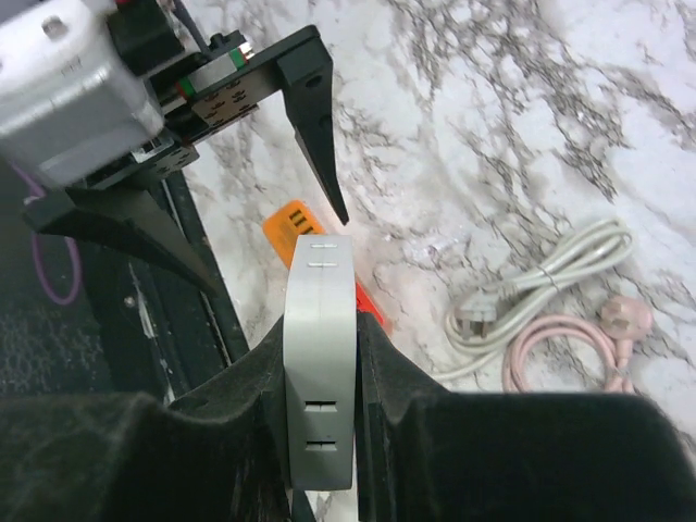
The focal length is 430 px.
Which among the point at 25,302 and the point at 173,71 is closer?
the point at 173,71

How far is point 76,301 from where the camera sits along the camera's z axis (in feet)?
1.587

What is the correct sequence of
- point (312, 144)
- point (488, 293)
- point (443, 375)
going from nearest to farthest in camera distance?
1. point (312, 144)
2. point (488, 293)
3. point (443, 375)

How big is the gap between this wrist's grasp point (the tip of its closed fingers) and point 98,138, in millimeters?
91

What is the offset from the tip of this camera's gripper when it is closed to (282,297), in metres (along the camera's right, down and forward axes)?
(-0.065, 0.015, 0.289)

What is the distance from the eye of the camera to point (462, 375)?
0.389 m

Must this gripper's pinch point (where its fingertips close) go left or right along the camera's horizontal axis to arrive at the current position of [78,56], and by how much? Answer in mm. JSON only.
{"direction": "left", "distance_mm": 63}

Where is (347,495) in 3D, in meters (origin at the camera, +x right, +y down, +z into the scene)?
(-0.004, 0.212, 0.389)

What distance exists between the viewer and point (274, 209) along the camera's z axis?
460 mm

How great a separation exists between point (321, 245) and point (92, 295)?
45.8cm

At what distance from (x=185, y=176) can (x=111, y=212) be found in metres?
0.324

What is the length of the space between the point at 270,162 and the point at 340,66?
135 millimetres

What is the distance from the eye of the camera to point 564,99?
421 millimetres

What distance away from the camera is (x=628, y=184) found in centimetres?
39.3

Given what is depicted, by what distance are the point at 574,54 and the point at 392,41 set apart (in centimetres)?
19.0

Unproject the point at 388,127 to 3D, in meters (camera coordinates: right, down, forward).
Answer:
(0.040, -0.145, 0.453)

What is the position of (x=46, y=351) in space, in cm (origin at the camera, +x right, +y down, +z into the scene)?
(-34.7, 10.0, 47.9)

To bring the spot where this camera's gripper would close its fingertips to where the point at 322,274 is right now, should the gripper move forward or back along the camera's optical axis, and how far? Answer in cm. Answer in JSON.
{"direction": "back", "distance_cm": 4.0}

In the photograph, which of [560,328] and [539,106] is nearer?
[560,328]

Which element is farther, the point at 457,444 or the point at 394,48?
the point at 394,48

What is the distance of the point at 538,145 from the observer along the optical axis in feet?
1.369

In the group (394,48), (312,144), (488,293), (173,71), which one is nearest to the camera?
(173,71)

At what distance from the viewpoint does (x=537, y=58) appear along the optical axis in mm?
435

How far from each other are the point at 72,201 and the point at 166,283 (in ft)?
1.039

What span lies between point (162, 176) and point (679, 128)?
0.448 metres

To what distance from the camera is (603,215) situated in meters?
0.392

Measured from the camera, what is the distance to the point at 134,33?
0.112m
